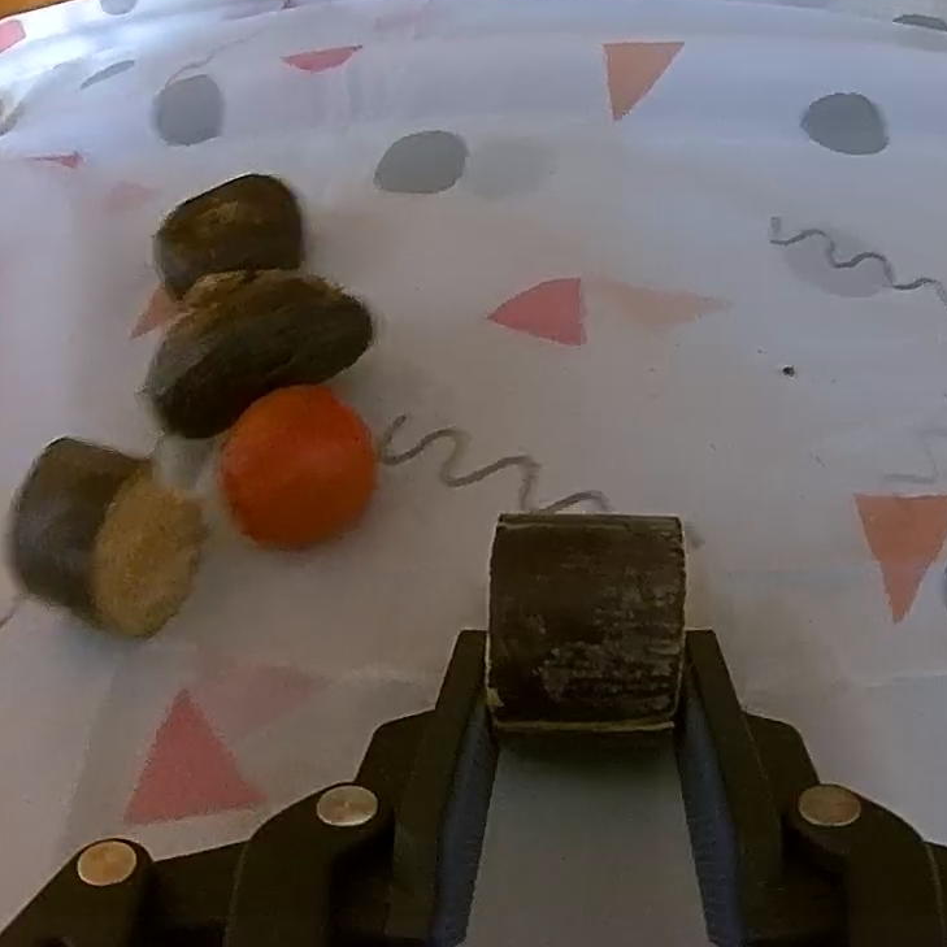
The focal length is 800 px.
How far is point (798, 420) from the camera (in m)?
0.166
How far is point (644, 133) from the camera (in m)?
0.244
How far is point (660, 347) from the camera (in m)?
0.182
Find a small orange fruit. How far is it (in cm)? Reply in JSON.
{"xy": [302, 456], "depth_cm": 13.5}
